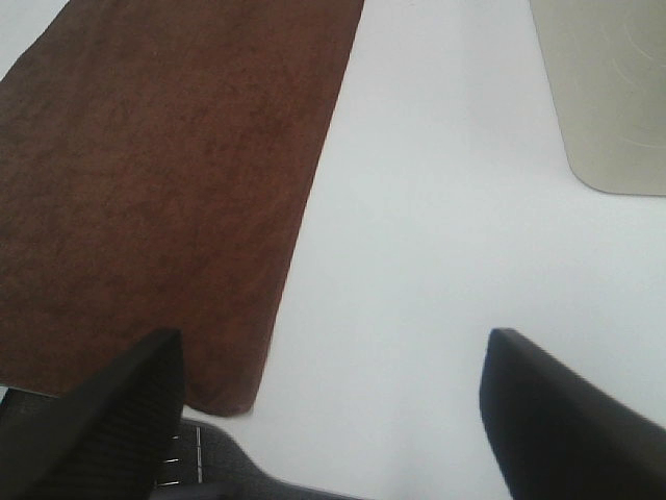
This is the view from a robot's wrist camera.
1. Assess if point (x=35, y=429) is at a larger distance from the camera than point (x=335, y=400). Return a boolean.
false
2. Assess if point (x=273, y=100) is at a larger distance from the camera than point (x=154, y=250). Return a boolean.
true
3. Assess if point (x=137, y=476) is at a larger distance from the camera than point (x=245, y=258). Return a boolean.
false
